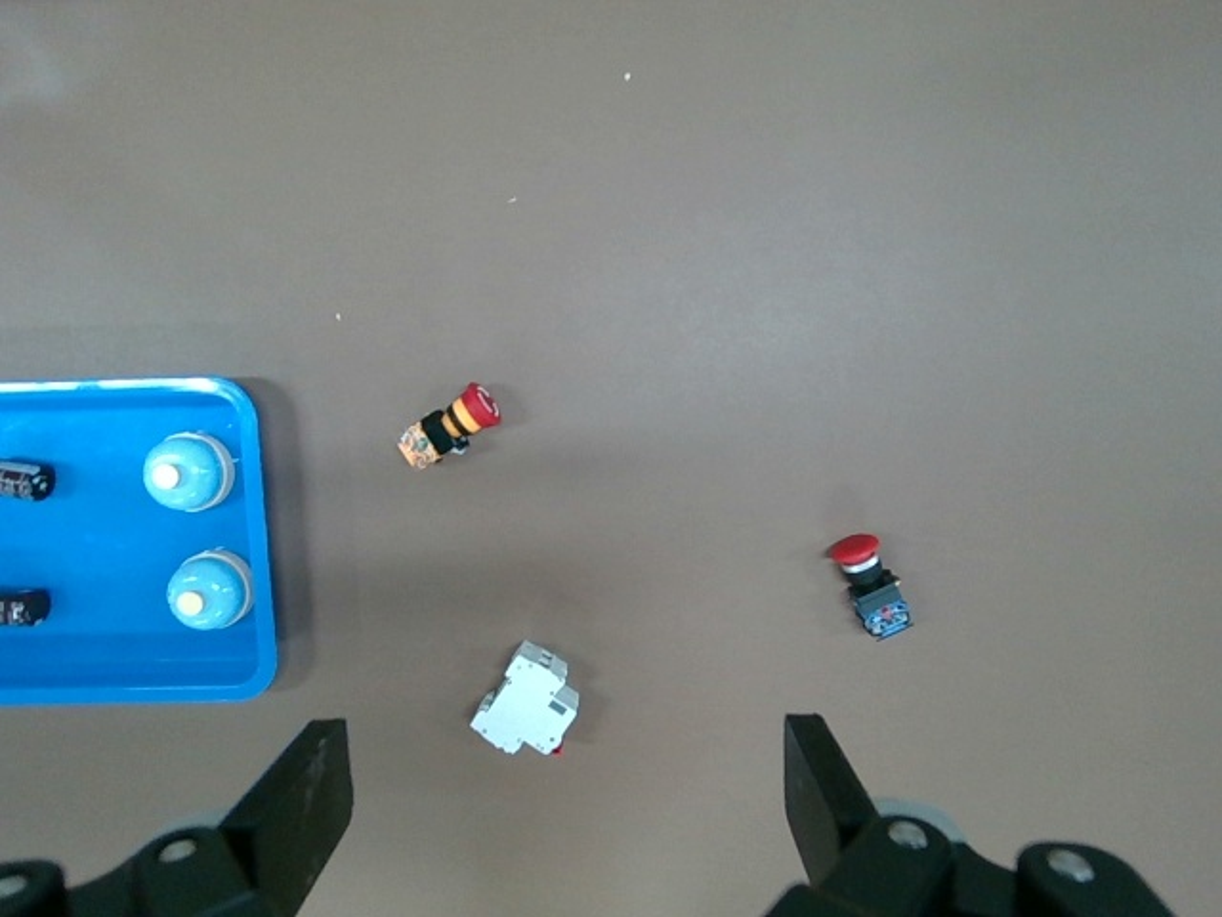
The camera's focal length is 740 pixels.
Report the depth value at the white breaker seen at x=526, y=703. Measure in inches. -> 23.0 in.
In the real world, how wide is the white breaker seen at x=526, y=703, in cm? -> 6.4 cm.
